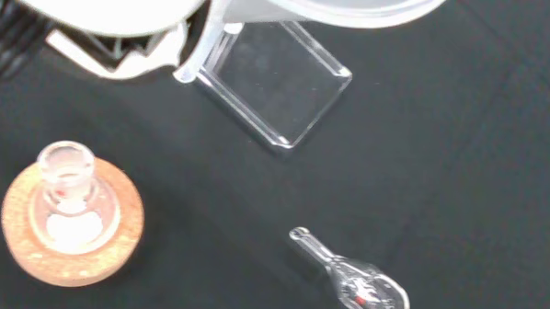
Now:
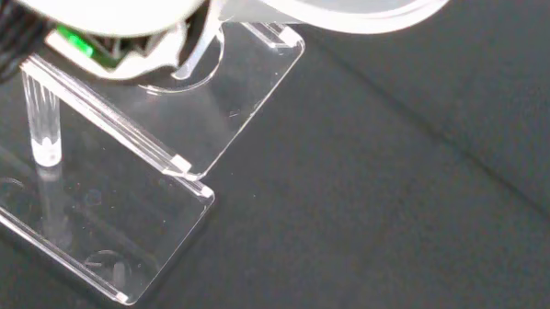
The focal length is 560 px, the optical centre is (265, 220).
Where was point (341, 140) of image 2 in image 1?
[445, 49]
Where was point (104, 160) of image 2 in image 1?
[267, 37]
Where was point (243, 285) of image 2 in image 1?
[368, 149]
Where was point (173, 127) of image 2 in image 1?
out of view
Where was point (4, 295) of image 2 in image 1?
[198, 126]
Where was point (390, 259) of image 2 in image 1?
[480, 148]
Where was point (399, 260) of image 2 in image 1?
[487, 150]
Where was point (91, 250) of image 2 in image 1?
[259, 104]
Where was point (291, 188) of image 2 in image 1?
[405, 81]
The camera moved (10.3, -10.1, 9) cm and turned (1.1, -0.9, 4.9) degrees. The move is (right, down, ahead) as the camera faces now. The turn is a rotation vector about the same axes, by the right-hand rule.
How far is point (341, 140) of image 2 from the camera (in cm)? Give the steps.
Match in image 1: (445, 49)
Lens distortion: small
With the camera's turn undone = (445, 49) rotated by (-1.1, 0.9, -4.9) degrees = (439, 45)
Parallax in x = 439 - 341 = 98 px
Pixels from centre = 439 - 265 = 174 px
Depth = (focal length · move right - pixels from centre · move ahead) / parallax = (560 · 10.3 - 174 · 9) / 98 = (5768 - 1566) / 98 = 4202 / 98 = 42.9 cm
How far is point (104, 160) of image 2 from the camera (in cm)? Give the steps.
Match in image 1: (267, 37)
Lens distortion: small
With the camera's turn undone = (267, 37) rotated by (-1.1, 0.9, -4.9) degrees = (261, 49)
Parallax in x = 261 - 104 = 157 px
Pixels from centre = 261 - 265 = -4 px
Depth = (focal length · move right - pixels from centre · move ahead) / parallax = (560 · 10.3 - (-4) · 9) / 157 = (5768 - (-36)) / 157 = 5804 / 157 = 37.0 cm
